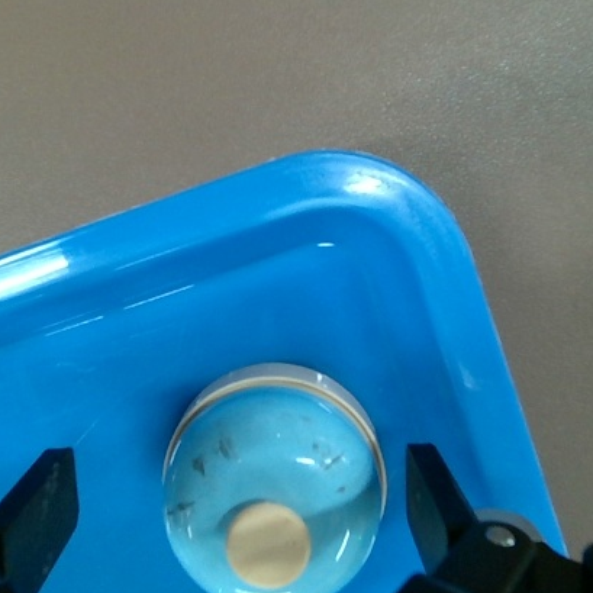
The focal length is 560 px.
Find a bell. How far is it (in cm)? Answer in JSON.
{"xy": [274, 474], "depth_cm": 13.5}
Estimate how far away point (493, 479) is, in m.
0.14
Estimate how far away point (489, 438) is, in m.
0.14
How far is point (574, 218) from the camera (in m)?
0.17
